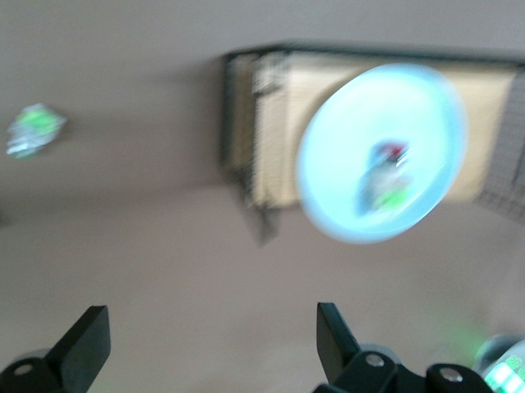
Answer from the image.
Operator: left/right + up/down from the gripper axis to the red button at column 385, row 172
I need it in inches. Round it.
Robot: right 7, up 2
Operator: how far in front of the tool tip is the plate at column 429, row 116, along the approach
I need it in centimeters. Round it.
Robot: 21
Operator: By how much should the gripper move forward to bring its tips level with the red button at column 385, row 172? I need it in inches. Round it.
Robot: 8
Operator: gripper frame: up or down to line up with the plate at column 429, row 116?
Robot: up
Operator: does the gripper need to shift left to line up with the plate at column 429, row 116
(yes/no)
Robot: No
